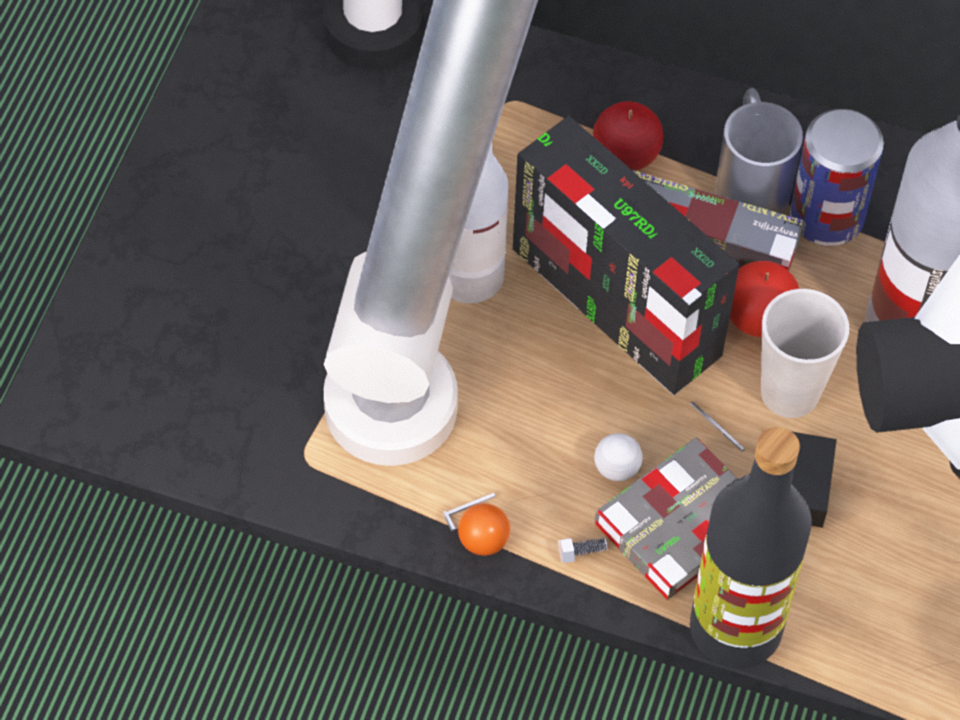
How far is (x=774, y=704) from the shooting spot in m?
2.85

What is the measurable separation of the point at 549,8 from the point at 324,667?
2.432 ft

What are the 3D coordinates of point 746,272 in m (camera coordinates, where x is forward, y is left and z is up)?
(2.268, -0.227, 0.075)

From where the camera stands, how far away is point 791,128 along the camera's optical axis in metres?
2.32

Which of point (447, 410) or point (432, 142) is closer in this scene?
point (432, 142)

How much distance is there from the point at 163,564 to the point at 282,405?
2.323ft

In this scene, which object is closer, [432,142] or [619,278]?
[432,142]

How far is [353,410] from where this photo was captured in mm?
2216

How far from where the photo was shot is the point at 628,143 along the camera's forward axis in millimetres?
2342

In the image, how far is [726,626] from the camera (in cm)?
208.2

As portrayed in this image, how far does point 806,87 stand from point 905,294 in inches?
21.95

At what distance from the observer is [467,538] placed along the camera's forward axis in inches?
85.10

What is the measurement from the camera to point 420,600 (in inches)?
114.21

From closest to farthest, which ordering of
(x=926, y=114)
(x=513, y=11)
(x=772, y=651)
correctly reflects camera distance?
(x=513, y=11) → (x=772, y=651) → (x=926, y=114)

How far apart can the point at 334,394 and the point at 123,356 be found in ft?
0.64

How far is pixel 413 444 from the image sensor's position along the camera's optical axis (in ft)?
7.23

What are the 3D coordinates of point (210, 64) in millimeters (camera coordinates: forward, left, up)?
(2442, 247, 271)
